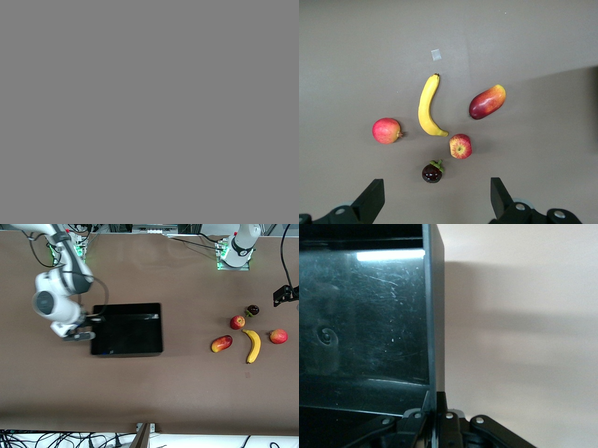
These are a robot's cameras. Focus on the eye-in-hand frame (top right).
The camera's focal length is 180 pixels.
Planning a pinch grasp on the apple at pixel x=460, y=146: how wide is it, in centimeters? 6.1
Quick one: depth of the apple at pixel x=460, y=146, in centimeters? 50.7
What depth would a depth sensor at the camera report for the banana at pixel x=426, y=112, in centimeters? 52.4
